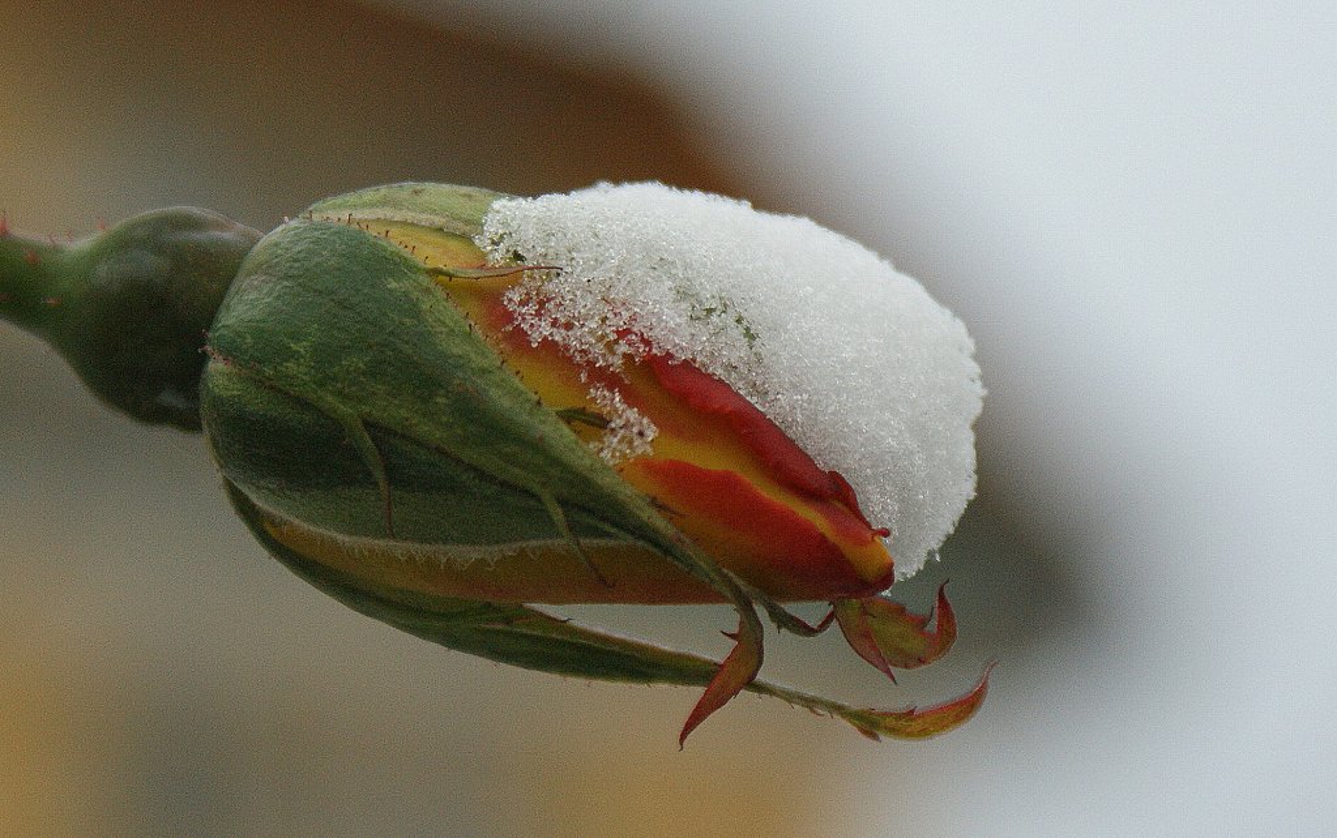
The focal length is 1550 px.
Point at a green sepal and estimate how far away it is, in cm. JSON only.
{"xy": [575, 645], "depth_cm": 6.9}
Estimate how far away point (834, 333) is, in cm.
6.3
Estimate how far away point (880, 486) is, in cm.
6.3
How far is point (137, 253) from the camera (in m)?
0.069
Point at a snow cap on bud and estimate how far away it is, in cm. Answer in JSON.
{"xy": [764, 332], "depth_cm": 6.3}
